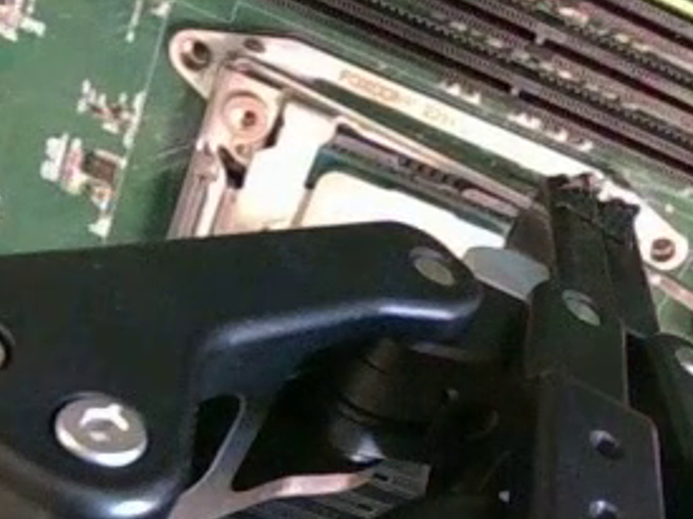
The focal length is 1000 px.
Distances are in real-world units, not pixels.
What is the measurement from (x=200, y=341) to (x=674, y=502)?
0.05m

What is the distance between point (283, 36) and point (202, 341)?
0.10 meters

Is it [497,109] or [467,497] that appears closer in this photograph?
[467,497]

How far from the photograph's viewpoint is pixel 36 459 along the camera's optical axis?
2.80 inches

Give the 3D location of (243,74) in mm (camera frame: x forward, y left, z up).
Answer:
(180, 17, 32)

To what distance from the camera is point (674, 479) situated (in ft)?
0.33

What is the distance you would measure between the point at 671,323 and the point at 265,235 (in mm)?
116

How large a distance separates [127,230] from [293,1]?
2.43 inches

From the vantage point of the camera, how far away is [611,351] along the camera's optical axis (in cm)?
11.3

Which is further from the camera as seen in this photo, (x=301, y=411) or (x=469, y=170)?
(x=469, y=170)

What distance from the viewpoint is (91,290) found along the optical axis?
3.51 inches

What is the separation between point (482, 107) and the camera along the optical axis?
0.590 feet

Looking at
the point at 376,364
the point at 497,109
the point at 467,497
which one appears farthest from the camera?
the point at 497,109

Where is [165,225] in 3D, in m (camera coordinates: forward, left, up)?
(0.203, 0.035, 0.006)

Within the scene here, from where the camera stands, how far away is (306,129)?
0.588 feet

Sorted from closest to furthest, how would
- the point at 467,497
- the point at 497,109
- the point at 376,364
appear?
the point at 467,497 → the point at 376,364 → the point at 497,109

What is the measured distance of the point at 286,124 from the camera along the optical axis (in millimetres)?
180

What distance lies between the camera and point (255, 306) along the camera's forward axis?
9.6 centimetres

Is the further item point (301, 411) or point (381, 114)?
point (381, 114)

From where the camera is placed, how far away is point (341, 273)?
0.350ft

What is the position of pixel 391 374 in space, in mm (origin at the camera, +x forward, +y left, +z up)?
(109, -5, -13)

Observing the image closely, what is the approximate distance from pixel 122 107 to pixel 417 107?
0.06 m
